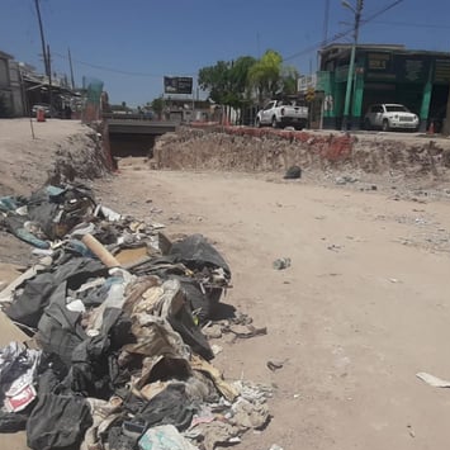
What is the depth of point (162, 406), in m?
3.064
